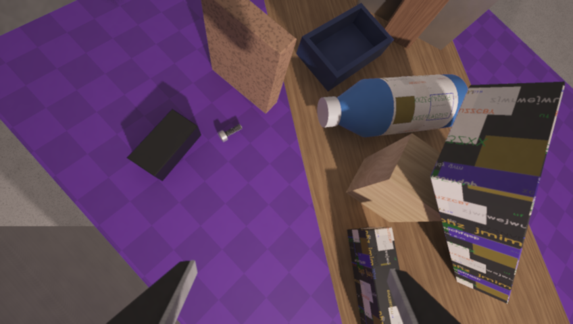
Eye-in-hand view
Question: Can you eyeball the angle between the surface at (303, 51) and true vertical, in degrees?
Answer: 0°

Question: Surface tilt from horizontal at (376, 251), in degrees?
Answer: 0°

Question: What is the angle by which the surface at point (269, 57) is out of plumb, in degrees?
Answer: 0°

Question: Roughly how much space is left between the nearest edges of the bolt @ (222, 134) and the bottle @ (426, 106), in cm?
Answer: 8.2 centimeters

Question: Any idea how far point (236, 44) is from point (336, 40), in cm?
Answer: 15.8 centimeters

